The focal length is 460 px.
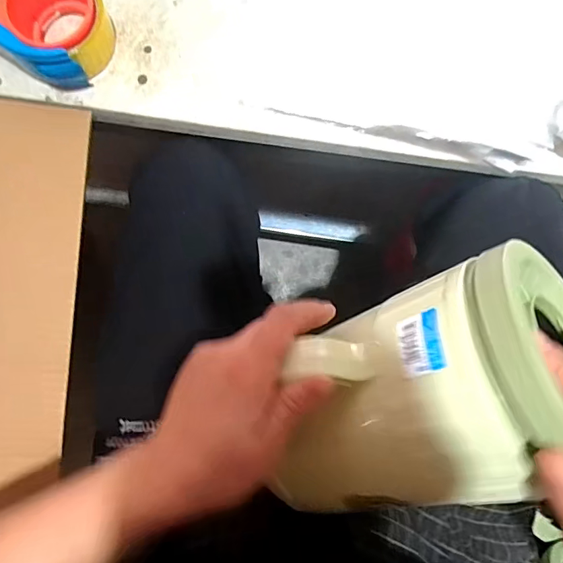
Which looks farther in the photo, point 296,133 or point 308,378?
point 296,133

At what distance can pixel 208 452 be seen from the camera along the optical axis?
0.848 ft

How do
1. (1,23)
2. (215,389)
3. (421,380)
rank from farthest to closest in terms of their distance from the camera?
1. (1,23)
2. (215,389)
3. (421,380)

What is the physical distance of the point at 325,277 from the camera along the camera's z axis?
1087 millimetres

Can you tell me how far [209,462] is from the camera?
10.11 inches

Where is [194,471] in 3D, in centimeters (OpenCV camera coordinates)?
(-5.0, 10.9, 25.8)

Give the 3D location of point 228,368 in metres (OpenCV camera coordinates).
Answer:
(-0.031, 0.051, 0.267)

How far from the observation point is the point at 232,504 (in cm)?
25.4

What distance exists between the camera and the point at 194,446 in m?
0.26

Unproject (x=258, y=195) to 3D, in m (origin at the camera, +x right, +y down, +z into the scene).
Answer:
(-0.060, -0.222, 1.188)

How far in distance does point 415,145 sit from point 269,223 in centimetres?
46.3

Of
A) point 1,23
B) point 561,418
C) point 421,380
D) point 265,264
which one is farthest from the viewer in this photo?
point 265,264

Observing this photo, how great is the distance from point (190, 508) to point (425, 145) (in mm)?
379

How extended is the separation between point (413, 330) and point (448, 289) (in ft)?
0.10

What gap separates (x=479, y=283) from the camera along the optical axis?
237 millimetres

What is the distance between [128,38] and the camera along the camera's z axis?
17.94 inches

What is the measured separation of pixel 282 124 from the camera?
456 mm

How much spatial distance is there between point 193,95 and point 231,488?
0.37m

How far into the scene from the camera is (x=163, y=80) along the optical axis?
1.495 ft

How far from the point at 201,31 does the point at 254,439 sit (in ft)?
1.33

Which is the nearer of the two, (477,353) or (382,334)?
(477,353)

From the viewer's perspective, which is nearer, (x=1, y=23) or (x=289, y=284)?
(x=1, y=23)

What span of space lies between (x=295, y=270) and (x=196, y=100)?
657 mm
